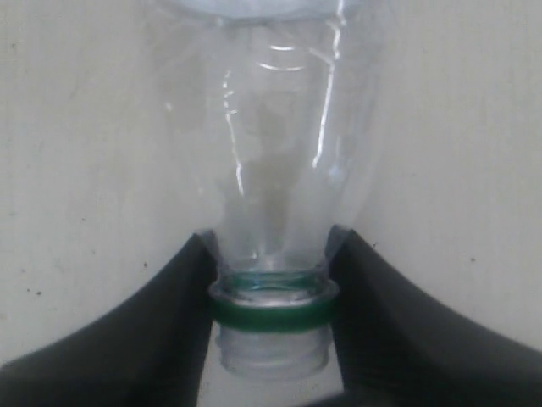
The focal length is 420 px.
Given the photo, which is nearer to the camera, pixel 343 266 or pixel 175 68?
pixel 343 266

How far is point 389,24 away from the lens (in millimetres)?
135

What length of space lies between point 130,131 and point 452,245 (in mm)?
113

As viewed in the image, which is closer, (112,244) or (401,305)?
(401,305)

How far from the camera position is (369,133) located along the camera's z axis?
0.135m

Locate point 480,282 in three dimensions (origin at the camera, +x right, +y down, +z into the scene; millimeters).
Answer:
(65, 30, 129)

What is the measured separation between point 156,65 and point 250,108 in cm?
3.7

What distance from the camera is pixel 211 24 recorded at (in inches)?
5.50

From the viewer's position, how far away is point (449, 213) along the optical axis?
0.131m

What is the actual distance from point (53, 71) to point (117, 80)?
0.94 inches

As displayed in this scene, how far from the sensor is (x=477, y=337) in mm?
70

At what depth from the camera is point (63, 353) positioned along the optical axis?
6.7cm

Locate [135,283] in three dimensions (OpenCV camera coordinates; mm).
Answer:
(-45, 33, 142)

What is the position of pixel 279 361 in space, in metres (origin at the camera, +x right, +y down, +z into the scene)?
(0.002, 0.043, 0.102)

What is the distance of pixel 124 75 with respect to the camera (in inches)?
5.76

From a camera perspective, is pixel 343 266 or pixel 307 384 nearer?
pixel 343 266

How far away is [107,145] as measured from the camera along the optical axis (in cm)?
14.6

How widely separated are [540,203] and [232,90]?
0.102 m

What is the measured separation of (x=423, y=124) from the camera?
0.438 ft

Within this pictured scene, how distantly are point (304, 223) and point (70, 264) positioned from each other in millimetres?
82

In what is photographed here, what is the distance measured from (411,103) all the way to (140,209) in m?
0.097

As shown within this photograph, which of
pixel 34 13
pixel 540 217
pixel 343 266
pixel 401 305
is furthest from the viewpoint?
pixel 34 13

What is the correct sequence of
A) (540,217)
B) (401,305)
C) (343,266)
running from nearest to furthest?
(401,305) < (343,266) < (540,217)
